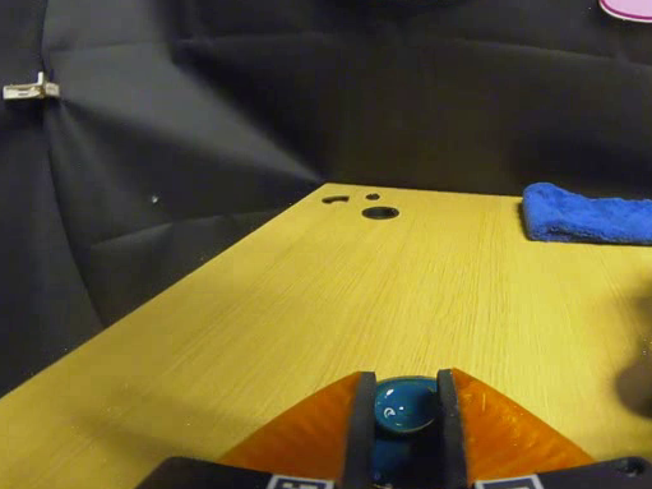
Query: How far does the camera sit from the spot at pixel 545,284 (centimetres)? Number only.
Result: 37.3
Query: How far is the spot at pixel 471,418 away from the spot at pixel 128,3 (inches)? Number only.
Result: 28.8
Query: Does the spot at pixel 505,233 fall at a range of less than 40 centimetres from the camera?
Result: No
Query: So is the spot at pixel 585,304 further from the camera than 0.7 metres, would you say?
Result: No
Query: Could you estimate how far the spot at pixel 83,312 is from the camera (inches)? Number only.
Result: 23.4
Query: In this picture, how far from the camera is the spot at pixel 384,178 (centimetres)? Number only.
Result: 68.2
